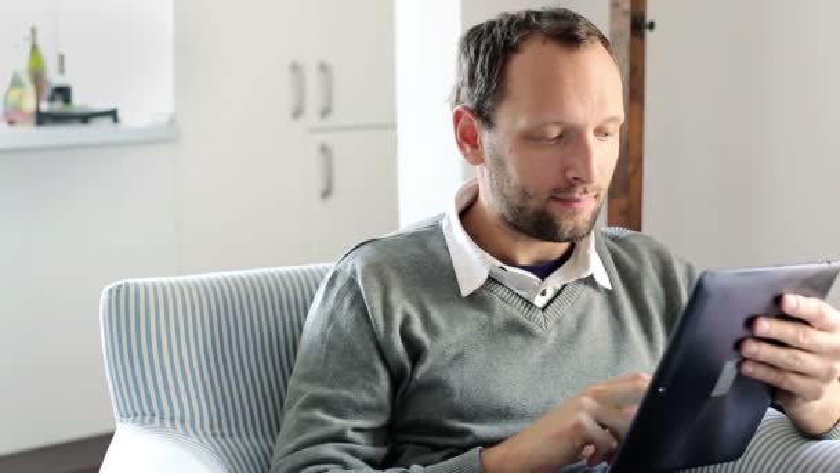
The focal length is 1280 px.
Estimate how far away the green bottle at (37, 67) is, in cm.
329.1
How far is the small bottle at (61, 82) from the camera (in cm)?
329.1
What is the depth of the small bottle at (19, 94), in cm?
321.7
